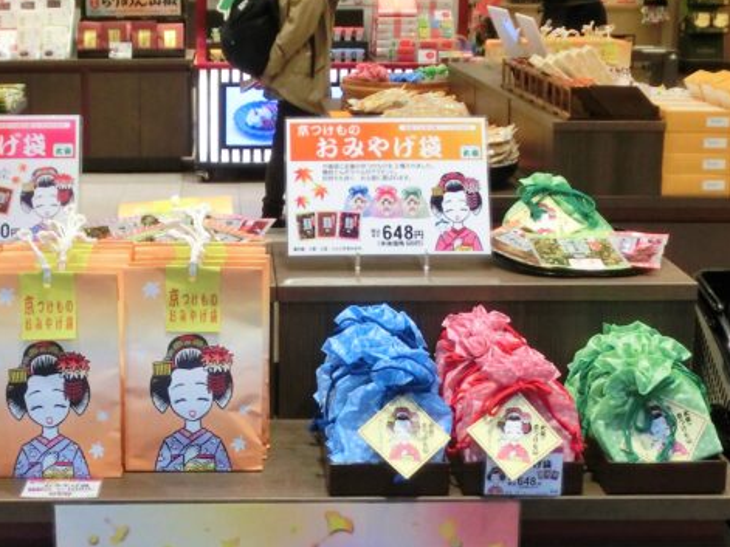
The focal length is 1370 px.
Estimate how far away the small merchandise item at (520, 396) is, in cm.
175.6
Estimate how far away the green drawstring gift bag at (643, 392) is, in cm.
174.3
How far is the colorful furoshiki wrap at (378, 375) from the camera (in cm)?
175.7
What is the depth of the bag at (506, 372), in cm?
175.6
